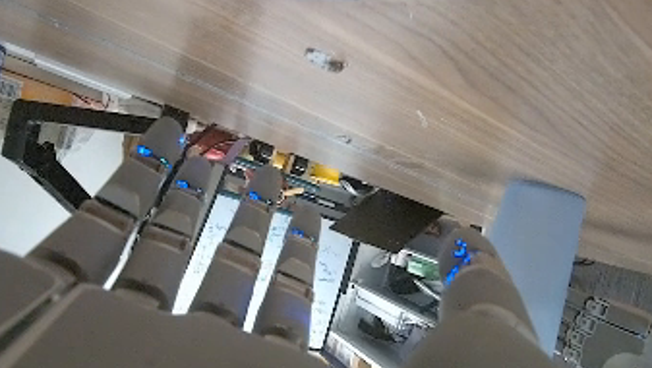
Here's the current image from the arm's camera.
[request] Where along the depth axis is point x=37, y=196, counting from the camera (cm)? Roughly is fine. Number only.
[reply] 205
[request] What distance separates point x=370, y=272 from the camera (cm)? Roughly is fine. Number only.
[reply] 275
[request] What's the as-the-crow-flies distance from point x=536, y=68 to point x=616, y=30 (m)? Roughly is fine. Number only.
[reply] 0.04
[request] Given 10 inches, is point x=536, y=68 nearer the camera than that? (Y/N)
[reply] Y
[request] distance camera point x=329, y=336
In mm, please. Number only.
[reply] 2733
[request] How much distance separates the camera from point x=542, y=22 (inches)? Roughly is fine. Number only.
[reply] 7
